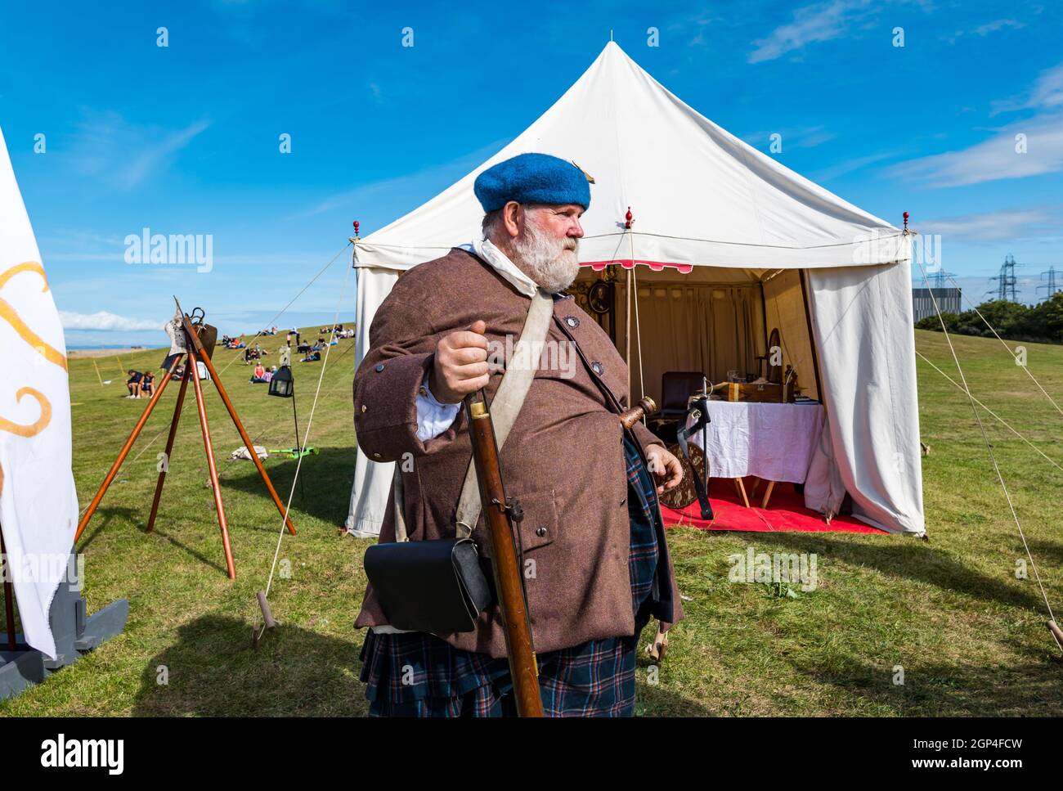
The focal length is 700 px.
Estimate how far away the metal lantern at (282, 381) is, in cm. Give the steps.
Edges: (283, 364), (283, 398)
Physical span ~ 29.7 cm
Span in pixels = 398 - 364 = 34 px
Distance = focal length * physical span / span in pixels = 700 * 29.7 / 34 = 611.5 cm
